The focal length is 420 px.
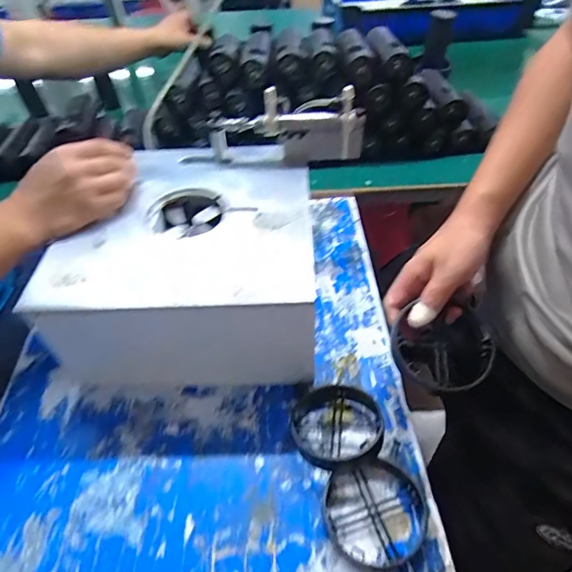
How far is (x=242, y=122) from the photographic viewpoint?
1.809 feet

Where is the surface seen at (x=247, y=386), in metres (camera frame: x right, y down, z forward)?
(-0.048, 0.126, 0.529)

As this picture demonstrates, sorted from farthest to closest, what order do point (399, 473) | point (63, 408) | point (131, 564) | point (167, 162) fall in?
point (167, 162) > point (63, 408) > point (399, 473) > point (131, 564)

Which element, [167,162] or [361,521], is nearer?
[361,521]

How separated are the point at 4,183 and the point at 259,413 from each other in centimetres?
72.4

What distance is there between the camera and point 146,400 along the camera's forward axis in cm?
52.7

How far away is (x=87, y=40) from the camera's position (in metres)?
0.81

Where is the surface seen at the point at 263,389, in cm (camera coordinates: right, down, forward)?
(-2.8, 13.0, 52.8)

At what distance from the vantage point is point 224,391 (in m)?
0.53

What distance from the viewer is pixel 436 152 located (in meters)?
0.83

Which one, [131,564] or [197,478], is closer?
[131,564]

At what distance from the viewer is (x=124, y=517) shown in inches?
17.10

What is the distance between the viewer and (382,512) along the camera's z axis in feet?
1.39

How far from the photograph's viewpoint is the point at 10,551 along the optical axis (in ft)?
1.37

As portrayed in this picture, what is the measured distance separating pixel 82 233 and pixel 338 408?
1.194 ft

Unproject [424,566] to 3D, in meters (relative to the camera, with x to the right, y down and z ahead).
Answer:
(0.130, 0.263, 0.395)

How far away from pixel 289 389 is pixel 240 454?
98 mm

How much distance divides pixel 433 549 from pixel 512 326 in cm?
23.6

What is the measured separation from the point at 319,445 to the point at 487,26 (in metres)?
1.36

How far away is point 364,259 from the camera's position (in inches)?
26.54

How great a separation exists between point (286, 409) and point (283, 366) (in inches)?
2.36

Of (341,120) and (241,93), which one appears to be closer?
(341,120)

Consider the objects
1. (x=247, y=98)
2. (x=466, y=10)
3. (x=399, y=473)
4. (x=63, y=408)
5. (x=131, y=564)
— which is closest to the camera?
(x=131, y=564)
